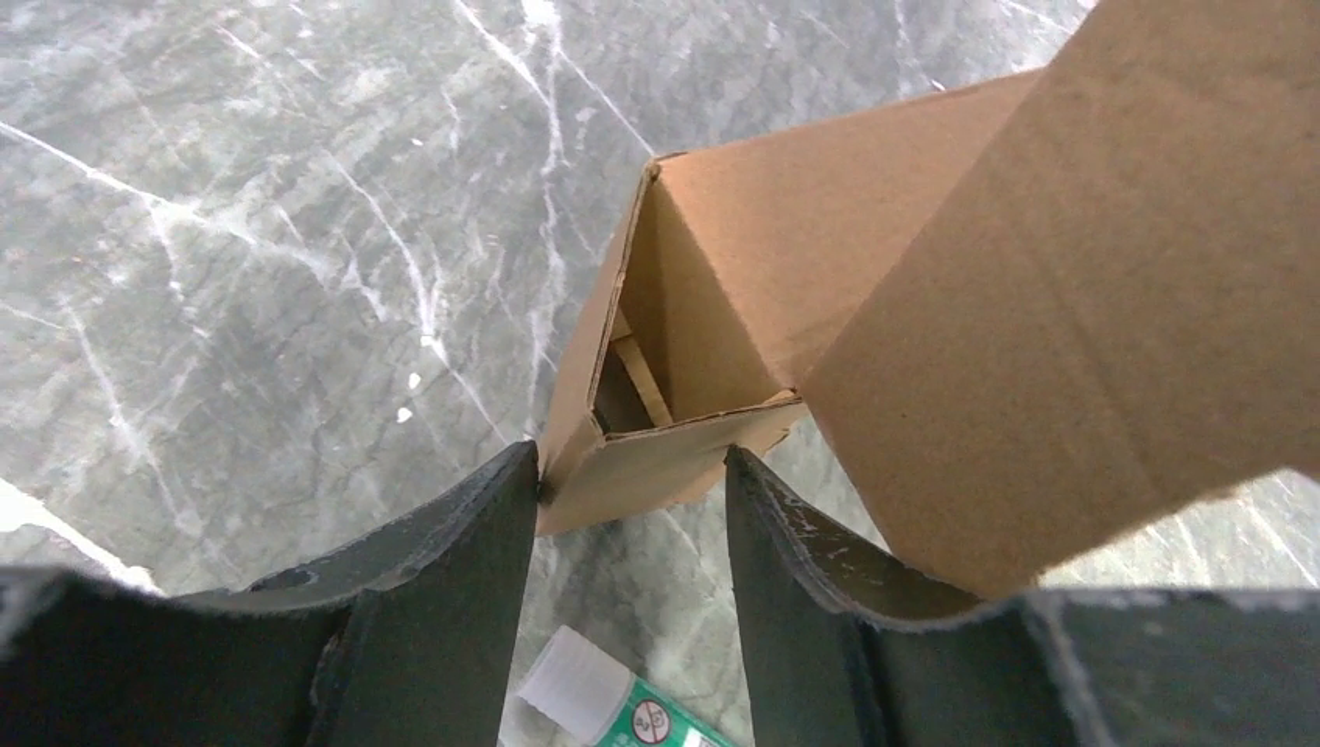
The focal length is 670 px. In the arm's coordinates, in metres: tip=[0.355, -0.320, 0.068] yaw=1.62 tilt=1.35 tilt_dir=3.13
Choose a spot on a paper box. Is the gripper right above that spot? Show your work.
Paper box: pixel (997, 263)
Where the gripper would land: (628, 459)
Gap right in the image ≈ 0.023 m
Gap up in the image ≈ -0.005 m, after correcting for the viewing angle (in raw pixels, the point is above the landing spot)
Image right, in the arm's axes = (cos(yaw), sin(yaw)) = (cos(1.62), sin(1.62)) = (-0.049, 0.999)
Image up, in the arm's axes = (-sin(yaw), cos(yaw)) = (-0.999, -0.049)
Move = gap right * image right + gap up * image up = 0.023 * (-0.049, 0.999) + (-0.005) * (-0.999, -0.049) = (0.004, 0.023) m
Target = tip + move = (0.355, -0.320) + (0.004, 0.023) = (0.359, -0.297) m
Length of the move = sqrt(0.004^2 + 0.023^2) = 0.023 m
Lined up (within 0.02 m)? 0.023 >= 0.02, so no
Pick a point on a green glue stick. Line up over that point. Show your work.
Green glue stick: pixel (603, 704)
Where the gripper would land: (628, 459)
Gap right in the image ≈ 0.002 m
Gap up in the image ≈ -0.050 m
Image right, in the arm's axes = (cos(yaw), sin(yaw)) = (cos(1.62), sin(1.62)) = (-0.049, 0.999)
Image up, in the arm's axes = (-sin(yaw), cos(yaw)) = (-0.999, -0.049)
Move = gap right * image right + gap up * image up = 0.002 * (-0.049, 0.999) + (-0.050) * (-0.999, -0.049) = (0.050, 0.004) m
Target = tip + move = (0.355, -0.320) + (0.050, 0.004) = (0.405, -0.316) m
Length of the move = sqrt(0.050^2 + 0.004^2) = 0.050 m
Lined up before the move (within 0.02 m)? 0.050 >= 0.02, so no
